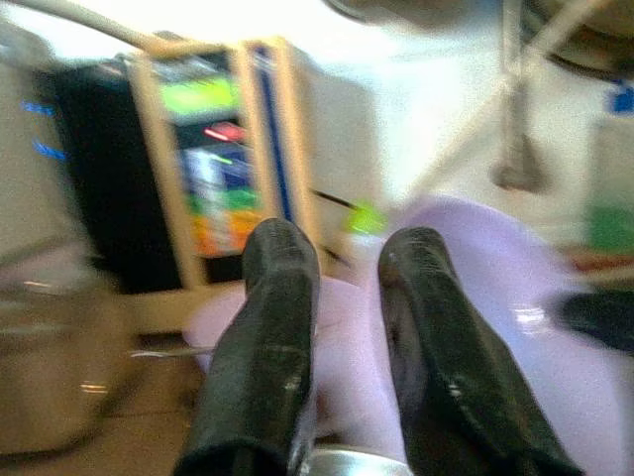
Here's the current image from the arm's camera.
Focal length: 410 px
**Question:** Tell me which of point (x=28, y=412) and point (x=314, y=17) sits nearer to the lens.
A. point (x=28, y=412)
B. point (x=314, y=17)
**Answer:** A

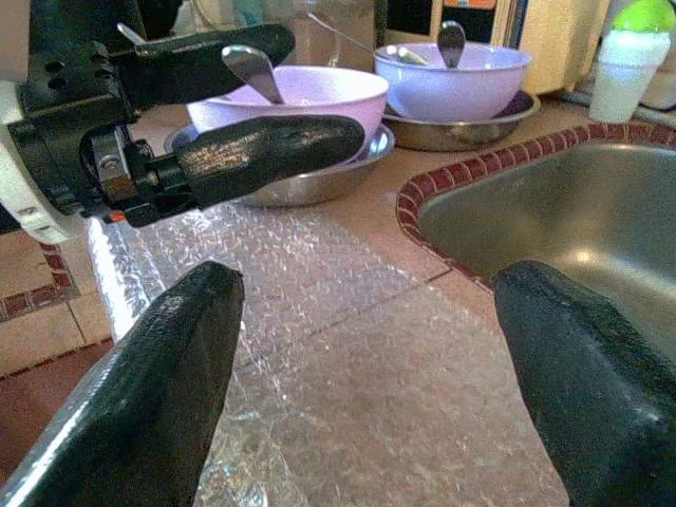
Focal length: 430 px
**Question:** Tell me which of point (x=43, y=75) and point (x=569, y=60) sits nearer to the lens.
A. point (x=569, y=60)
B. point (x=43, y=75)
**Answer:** B

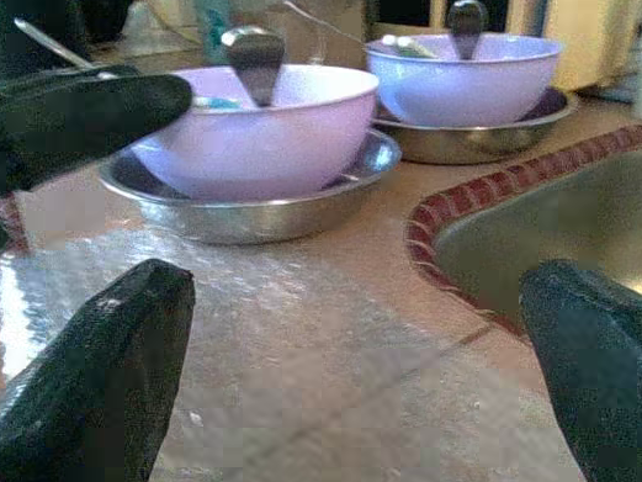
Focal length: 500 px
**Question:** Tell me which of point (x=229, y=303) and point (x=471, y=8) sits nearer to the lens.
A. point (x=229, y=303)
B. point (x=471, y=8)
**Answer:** A

